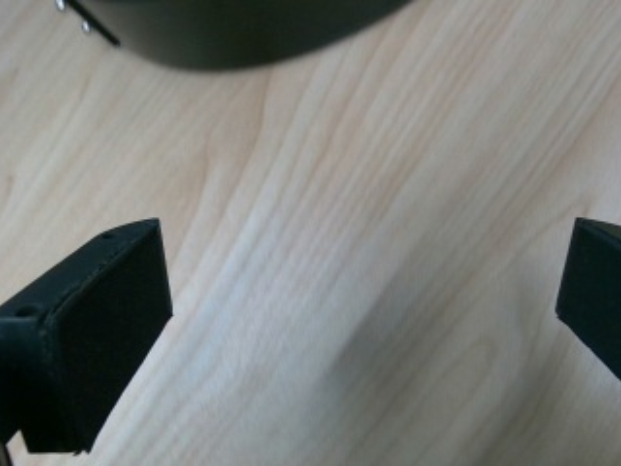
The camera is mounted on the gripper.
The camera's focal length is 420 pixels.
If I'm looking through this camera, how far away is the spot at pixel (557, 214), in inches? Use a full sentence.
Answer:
The camera sees the spot at pixel (557, 214) at a depth of 4.7 in.
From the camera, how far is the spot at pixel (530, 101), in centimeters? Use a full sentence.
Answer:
The distance from the camera to the spot at pixel (530, 101) is 13.2 cm.
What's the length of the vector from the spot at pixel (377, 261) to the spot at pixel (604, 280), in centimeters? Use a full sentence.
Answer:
The straight-line distance between the spot at pixel (377, 261) and the spot at pixel (604, 280) is 6.8 cm.
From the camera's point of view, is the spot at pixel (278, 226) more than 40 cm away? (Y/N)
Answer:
N.
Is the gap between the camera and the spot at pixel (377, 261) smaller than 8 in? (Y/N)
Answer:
Y.
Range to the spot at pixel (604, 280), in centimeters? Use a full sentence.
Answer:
Measured from the camera, the spot at pixel (604, 280) is 7.6 cm away.
